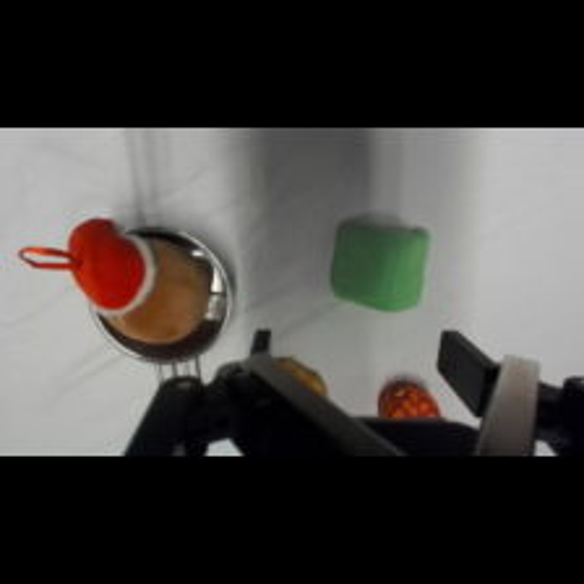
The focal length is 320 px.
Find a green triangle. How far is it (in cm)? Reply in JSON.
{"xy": [379, 264], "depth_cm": 30.1}
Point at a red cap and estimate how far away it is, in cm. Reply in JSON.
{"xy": [108, 262], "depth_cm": 23.0}
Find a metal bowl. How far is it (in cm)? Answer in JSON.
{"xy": [220, 298], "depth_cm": 32.4}
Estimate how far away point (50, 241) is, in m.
0.32
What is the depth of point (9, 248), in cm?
32.4
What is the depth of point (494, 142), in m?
0.32
